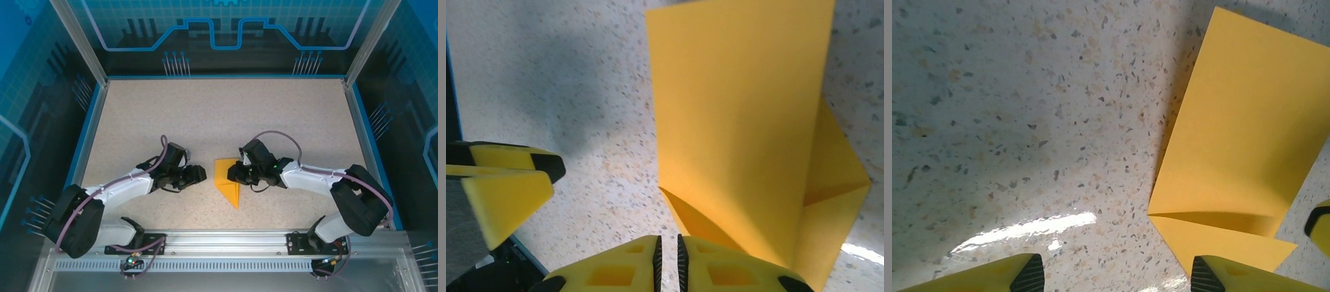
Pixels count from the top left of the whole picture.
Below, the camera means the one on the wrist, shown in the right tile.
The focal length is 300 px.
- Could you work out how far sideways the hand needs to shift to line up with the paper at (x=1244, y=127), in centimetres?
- 6 cm right.
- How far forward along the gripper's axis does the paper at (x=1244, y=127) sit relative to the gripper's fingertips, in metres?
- 0.08 m.
